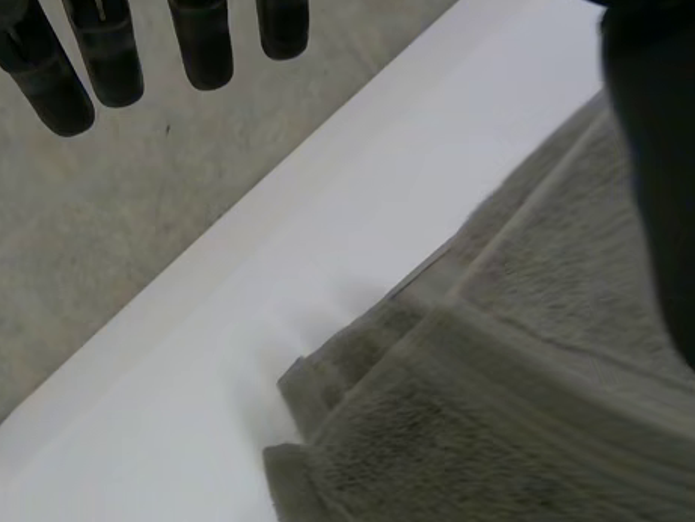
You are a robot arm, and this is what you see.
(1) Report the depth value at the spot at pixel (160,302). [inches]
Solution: 20.3 inches
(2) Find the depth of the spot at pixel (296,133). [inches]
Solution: 24.5 inches
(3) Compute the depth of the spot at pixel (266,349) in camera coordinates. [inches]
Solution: 13.1 inches
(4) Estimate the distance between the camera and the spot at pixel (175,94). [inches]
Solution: 22.3 inches
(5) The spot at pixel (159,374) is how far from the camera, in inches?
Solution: 15.6 inches
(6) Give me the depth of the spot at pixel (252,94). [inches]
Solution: 23.4 inches
